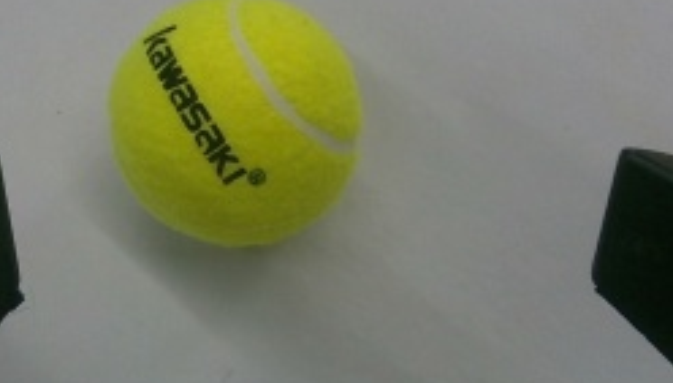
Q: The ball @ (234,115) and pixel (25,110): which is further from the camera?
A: Pixel (25,110) is more distant.
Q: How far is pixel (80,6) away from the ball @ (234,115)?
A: approx 0.115 m
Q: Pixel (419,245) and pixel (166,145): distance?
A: Best guess: 0.088 m.
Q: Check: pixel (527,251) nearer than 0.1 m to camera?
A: no
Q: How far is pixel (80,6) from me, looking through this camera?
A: About 0.201 m.
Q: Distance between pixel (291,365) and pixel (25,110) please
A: They're about 0.119 m apart.
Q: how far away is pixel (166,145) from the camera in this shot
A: I'd say 0.127 m.
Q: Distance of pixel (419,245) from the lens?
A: 0.184 m from the camera.
